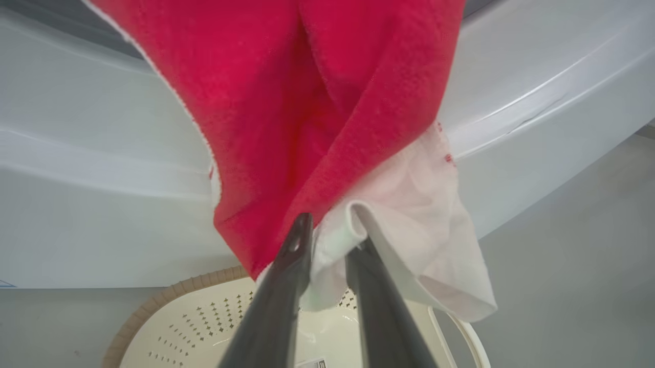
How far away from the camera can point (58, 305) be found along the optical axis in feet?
0.898

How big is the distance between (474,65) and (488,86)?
0.017 metres

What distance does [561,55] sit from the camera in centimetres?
12.6

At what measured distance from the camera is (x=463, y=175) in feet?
0.633

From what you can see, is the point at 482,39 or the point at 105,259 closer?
the point at 482,39

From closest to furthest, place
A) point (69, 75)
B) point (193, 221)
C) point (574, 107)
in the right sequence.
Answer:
point (69, 75), point (574, 107), point (193, 221)

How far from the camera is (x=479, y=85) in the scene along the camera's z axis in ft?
0.465

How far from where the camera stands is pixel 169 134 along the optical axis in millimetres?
144

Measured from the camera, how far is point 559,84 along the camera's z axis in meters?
0.133

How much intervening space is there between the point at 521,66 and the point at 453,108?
4.0cm

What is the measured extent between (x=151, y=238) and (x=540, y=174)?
0.335m

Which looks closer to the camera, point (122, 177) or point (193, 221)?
point (122, 177)

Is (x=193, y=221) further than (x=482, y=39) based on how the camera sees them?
Yes

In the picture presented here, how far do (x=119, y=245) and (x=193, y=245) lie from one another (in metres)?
0.060

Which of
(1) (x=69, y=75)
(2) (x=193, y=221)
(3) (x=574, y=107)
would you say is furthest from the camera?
(2) (x=193, y=221)

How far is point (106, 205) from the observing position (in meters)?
0.161

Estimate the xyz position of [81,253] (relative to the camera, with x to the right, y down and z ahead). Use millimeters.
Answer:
(-220, 50, 212)

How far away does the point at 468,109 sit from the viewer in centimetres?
15.0

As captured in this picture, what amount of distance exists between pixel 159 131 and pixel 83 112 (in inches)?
1.42

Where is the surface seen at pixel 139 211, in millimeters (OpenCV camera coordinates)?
(-132, 10, 171)

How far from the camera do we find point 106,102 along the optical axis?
0.123 m

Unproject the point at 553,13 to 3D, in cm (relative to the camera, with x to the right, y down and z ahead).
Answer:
(11.1, -9.1, 11.4)
